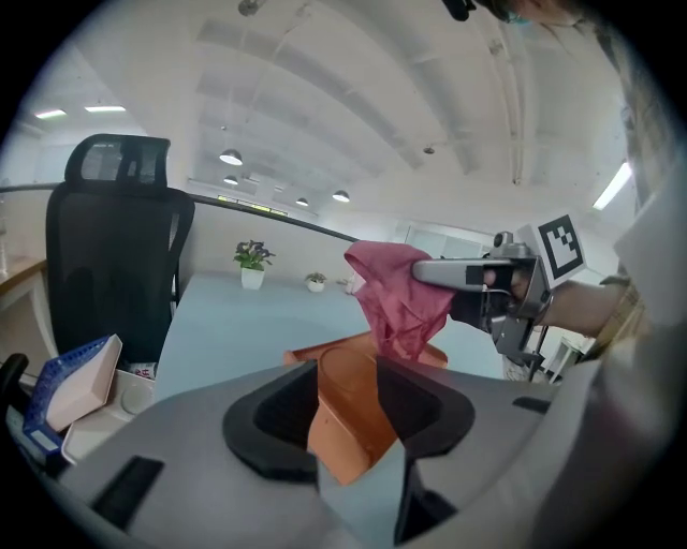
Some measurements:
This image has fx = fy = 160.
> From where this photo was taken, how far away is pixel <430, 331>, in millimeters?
about 166 millimeters
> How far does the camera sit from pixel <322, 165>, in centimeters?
about 420.2 centimeters
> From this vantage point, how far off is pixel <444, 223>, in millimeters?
about 3296 millimeters
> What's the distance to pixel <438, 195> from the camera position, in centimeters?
about 332.5 centimeters
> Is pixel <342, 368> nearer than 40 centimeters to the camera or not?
yes
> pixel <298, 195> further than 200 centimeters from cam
yes
